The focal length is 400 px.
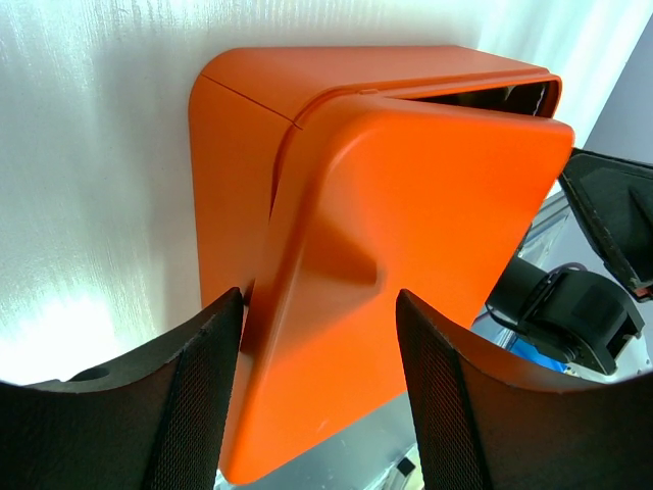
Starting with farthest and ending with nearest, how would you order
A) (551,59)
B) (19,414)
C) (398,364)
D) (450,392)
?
1. (551,59)
2. (398,364)
3. (450,392)
4. (19,414)

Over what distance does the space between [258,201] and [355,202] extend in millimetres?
31

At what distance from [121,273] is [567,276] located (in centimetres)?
39.1

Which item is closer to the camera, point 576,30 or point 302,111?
point 302,111

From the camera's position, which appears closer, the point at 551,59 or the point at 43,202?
the point at 43,202

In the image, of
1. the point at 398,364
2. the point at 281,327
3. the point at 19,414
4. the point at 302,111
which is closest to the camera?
the point at 19,414

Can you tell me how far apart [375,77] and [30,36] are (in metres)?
0.096

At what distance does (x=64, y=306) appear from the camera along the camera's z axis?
147mm

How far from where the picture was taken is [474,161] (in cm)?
14.9

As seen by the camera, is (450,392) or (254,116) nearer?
(450,392)

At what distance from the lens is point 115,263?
15.3cm

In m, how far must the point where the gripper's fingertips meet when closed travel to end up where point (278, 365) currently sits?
0.029

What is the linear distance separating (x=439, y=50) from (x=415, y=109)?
4.23 inches

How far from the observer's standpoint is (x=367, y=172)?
0.367ft

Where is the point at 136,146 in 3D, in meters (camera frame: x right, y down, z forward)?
(-0.065, -0.034, 0.136)

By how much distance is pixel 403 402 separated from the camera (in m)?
0.541

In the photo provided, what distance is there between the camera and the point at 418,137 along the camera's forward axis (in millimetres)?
118

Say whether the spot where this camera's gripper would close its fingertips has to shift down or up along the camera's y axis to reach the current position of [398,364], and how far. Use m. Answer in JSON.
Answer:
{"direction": "down", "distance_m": 0.044}

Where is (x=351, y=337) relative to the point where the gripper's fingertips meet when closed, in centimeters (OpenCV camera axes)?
(1.3, 1.8, 1.2)

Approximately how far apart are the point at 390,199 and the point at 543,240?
23.42 inches

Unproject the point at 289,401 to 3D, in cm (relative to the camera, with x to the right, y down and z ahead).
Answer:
(-1.5, 6.1, 15.7)

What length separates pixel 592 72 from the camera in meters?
0.406

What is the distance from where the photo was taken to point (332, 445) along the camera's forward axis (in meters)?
0.433

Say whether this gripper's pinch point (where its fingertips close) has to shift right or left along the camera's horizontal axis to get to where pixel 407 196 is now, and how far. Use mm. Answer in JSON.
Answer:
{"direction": "right", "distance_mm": 30}

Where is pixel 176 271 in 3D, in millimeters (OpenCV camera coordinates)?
(-66, 10, 174)

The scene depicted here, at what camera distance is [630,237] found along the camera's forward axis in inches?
8.83

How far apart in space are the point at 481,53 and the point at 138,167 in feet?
0.600
